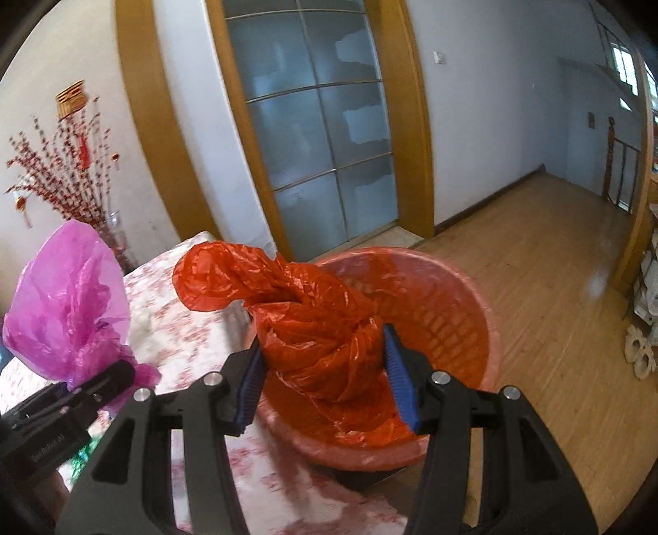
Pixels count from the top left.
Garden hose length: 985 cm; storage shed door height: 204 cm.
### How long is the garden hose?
985 cm

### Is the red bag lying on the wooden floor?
No, it's over the basket

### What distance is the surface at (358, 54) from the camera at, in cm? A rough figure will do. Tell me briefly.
Close to 108 cm.

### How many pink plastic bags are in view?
One

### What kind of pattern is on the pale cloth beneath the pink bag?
Floral

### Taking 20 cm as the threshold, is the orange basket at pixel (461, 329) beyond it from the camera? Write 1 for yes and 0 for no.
1

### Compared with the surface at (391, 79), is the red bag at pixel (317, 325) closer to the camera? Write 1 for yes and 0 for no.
1

